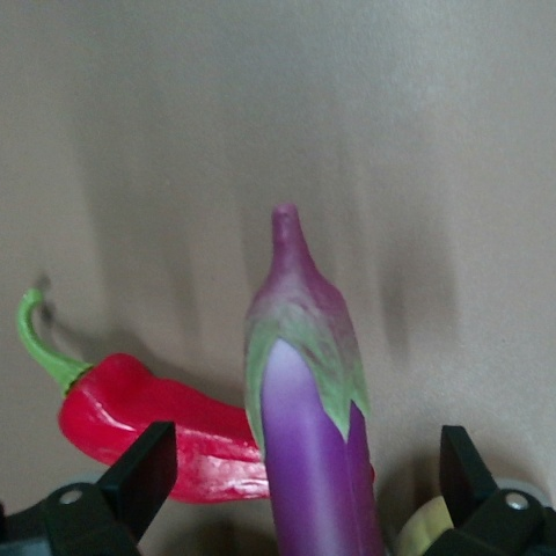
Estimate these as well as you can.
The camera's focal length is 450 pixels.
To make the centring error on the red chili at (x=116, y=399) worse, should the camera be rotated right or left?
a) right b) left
a
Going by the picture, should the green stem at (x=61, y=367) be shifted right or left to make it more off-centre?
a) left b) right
a
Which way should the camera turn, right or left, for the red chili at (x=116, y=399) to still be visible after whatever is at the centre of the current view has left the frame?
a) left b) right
a
